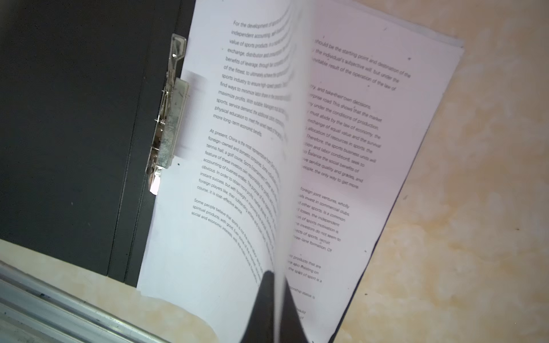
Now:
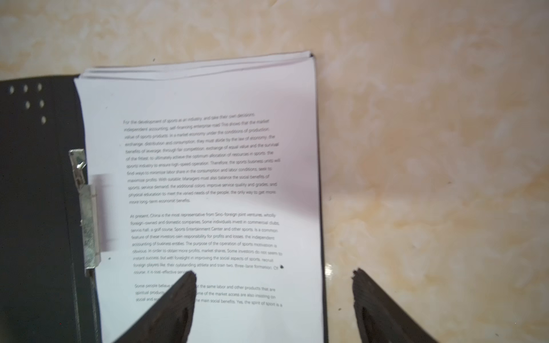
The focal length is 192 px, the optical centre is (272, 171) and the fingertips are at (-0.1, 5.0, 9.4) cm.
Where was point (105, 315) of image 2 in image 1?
[159, 217]
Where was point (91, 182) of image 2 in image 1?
[186, 80]
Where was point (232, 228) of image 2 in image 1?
[302, 203]
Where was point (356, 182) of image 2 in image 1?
[436, 193]
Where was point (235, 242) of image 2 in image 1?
[300, 216]
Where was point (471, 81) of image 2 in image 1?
out of view
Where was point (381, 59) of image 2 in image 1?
[523, 83]
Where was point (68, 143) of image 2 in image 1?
[166, 22]
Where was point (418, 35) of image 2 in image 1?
out of view
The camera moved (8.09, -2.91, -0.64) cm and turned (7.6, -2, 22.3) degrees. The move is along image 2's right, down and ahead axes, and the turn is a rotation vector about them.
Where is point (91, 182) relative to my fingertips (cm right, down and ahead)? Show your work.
Match in image 1: (186, 80)
Lens distortion: small
Without the rotation = (186, 80) rotated by (-7.6, 2, -22.3) degrees = (175, 145)
Disparity in x = 175 - 91 = 84 px
Pixels from centre = 175 - 272 = -97 px
Depth = (focal length · move right - pixels from centre · move ahead) / disparity = (192 · 8.09 - (-97) · (-0.64)) / 84 = (1553.28 - 62.08) / 84 = 1491.2 / 84 = 17.8 cm
Right of the camera = (x - centre x) · depth / focal length = (91 - 272) · 17.8 / 192 = -16.8 cm
Down from the camera = (y - centre y) · depth / focal length = (182 - 171) · 17.8 / 192 = 1.0 cm
Offset = (right, down, depth) - fingertips = (-16.8, 1.0, 17.8) - (-0.1, 5.0, 9.4) = (-16.7, -4.0, 8.4) cm
Between the fingers? no
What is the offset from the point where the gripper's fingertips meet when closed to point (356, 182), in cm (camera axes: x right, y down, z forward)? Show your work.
Match in image 1: (436, 193)
Lens distortion: small
Without the rotation = (436, 193) rotated by (-7.6, 2, -22.3) degrees = (449, 152)
Disparity in x = 449 - 356 = 93 px
Pixels from centre = 449 - 272 = 177 px
Depth = (focal length · move right - pixels from centre · move ahead) / disparity = (192 · 8.09 - 177 · (-0.64)) / 93 = (1553.28 - (-113.28)) / 93 = 1666.56 / 93 = 17.9 cm
Right of the camera = (x - centre x) · depth / focal length = (356 - 272) · 17.9 / 192 = 7.8 cm
Down from the camera = (y - centre y) · depth / focal length = (182 - 171) · 17.9 / 192 = 1.0 cm
Offset = (right, down, depth) - fingertips = (7.8, 1.0, 17.9) - (-0.1, 5.0, 9.4) = (7.9, -4.0, 8.5) cm
Between the fingers? no
